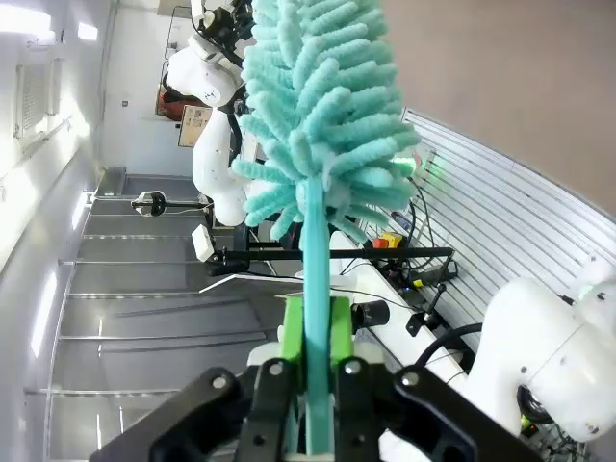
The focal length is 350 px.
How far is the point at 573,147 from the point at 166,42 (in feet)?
20.518

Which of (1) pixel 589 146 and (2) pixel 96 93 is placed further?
(2) pixel 96 93

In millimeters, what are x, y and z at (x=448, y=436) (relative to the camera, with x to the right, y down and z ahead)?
(37, 53, 77)

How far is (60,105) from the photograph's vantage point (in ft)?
8.398

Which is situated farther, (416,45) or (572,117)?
(416,45)

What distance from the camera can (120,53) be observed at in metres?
4.713

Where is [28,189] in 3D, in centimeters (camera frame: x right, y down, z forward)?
(-224.7, -38.8, 211.9)

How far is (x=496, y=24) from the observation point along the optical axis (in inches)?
24.00

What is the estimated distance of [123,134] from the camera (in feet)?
17.692

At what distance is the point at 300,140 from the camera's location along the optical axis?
0.138m

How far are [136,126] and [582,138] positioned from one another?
637.2 cm

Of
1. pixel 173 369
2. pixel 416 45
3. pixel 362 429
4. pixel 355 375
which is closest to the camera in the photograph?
pixel 362 429

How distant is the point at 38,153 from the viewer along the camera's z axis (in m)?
2.229

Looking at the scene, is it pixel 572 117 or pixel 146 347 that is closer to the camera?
pixel 572 117

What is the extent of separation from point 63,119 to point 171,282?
2.439 m

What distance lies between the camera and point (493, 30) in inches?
24.46

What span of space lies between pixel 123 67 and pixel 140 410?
5.273 meters

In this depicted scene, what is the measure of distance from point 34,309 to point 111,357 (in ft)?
3.200

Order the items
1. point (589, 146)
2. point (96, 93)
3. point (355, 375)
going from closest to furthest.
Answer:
point (355, 375) < point (589, 146) < point (96, 93)

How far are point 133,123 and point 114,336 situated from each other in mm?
3919

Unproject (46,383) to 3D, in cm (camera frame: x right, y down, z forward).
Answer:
(-237.7, 132.7, 230.4)

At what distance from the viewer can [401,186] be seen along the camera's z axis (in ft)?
0.517

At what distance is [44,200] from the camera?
8.293ft
